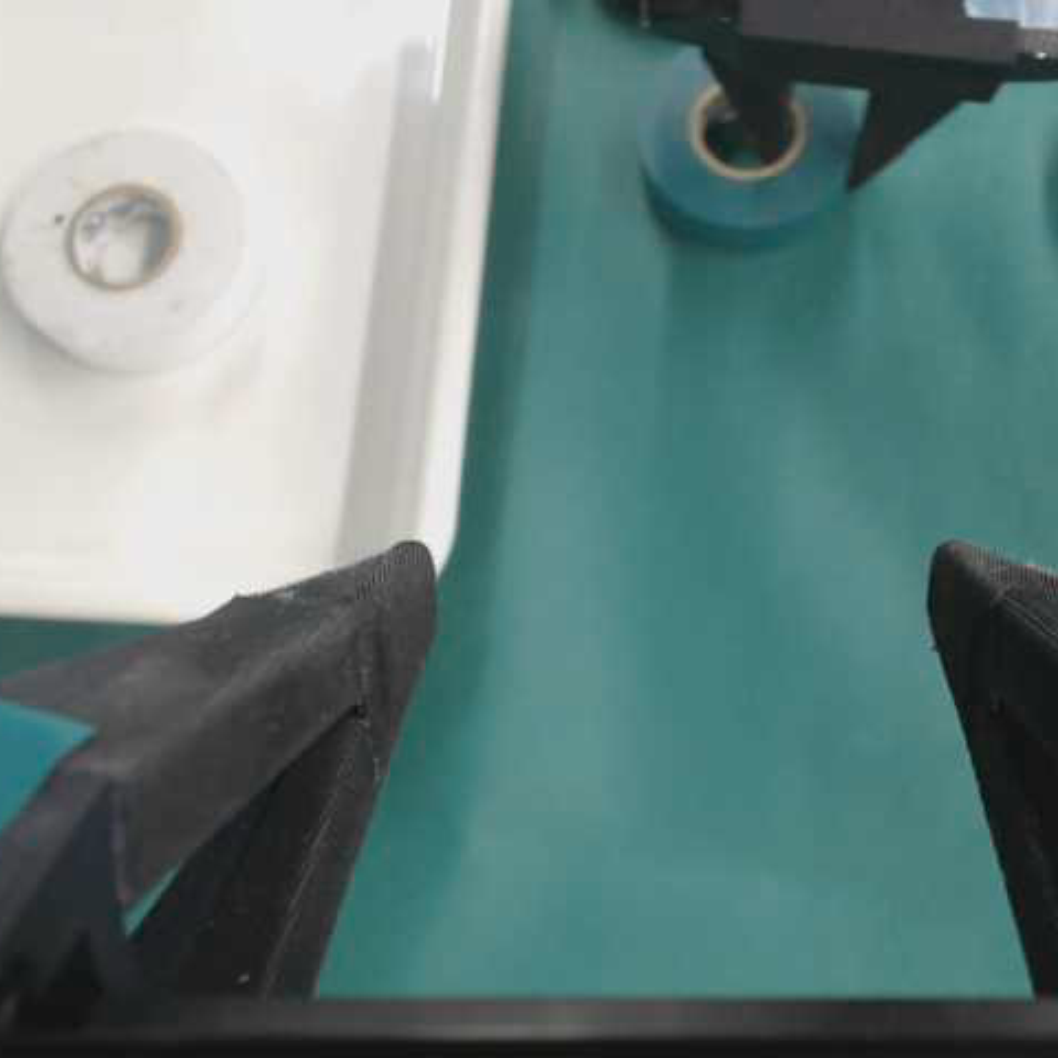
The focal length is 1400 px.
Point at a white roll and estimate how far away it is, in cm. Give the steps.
Pixel: (131, 265)
Endpoints: (99, 137), (155, 368)
Span in the image = √((155 − 99)² + (368 − 137)²) = 238 px
True span ≈ 7.8 cm
Depth = focal length × true span / span in the image = 1400 × 7.8 / 238 = 45.9 cm
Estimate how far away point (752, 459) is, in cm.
44.0
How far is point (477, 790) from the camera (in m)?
0.411
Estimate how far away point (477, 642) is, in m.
0.423
